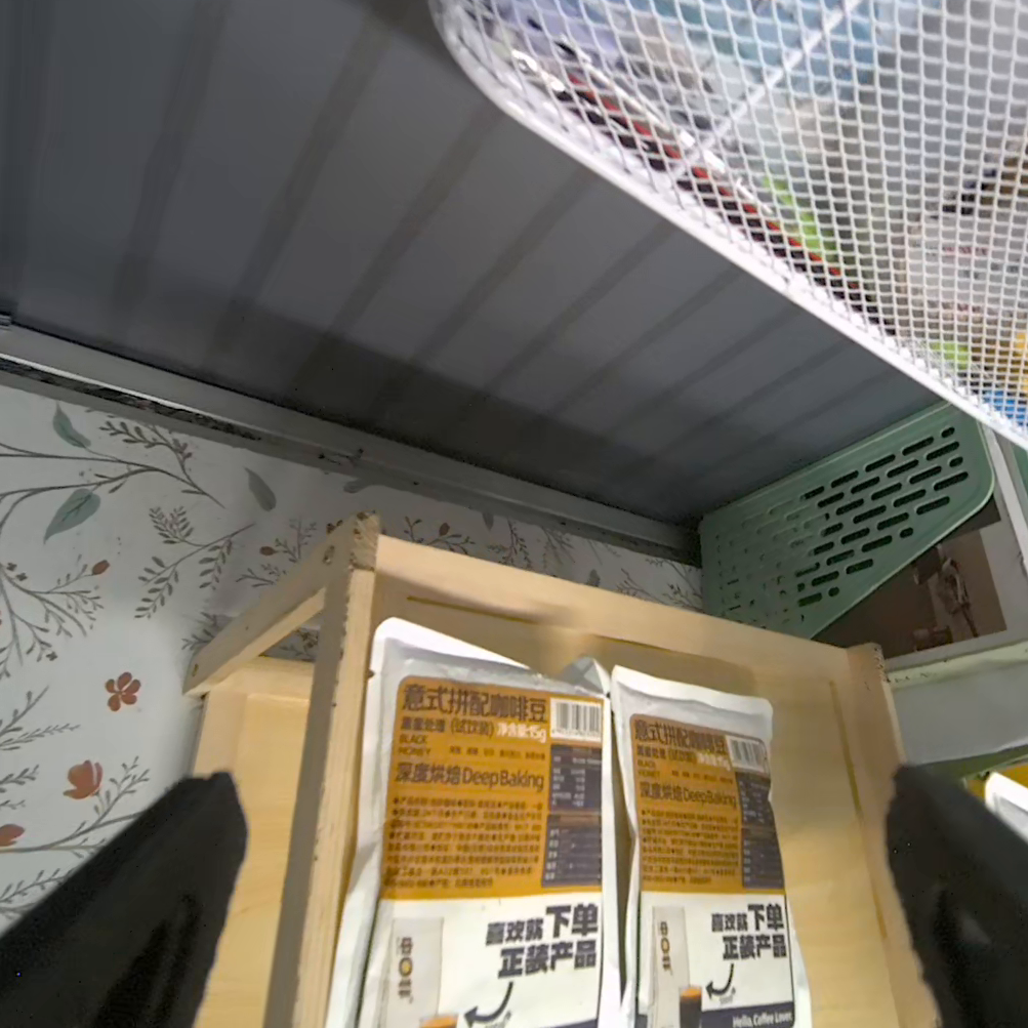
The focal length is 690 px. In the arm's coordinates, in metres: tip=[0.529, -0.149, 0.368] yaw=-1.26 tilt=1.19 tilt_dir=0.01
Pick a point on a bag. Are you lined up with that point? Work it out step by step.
Bag: pixel (477, 934)
Spot straight below the gripper: (116, 907)
Error right in the picture ≈ 0.060 m
Error up in the picture ≈ -0.012 m
Picture right, in the arm's axes = (cos(yaw), sin(yaw)) = (cos(-1.26), sin(-1.26)) = (0.306, -0.952)
Picture up, in the arm's axes = (-sin(yaw), cos(yaw)) = (0.952, 0.306)
Move = error right × picture right + error up × picture up = 0.060 × (0.306, -0.952) + (-0.012) × (0.952, 0.306) = (0.007, -0.061) m
Goal = tip + move = (0.529, -0.149) + (0.007, -0.061) = (0.536, -0.210) m
Distance to move = √(0.007² + (-0.061)²) = 0.061 m
Lined up (within 0.02 m)? 0.061 ≥ 0.02, so no
